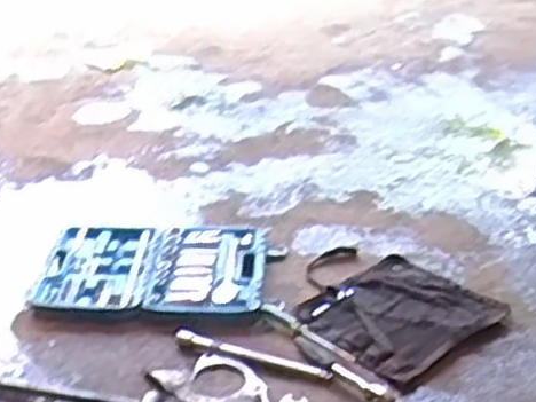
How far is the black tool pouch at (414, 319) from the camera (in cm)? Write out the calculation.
Opposite edges: (308, 265), (468, 339)
Physical span ≈ 29.0 cm
Span in the image = √((468 - 308)² + (339 - 265)²) = 176 px
Focal length ≈ 850 px
Distance from the camera = focal length × physical span / span in the image = 850 × 29.0 / 176 = 140.1 cm
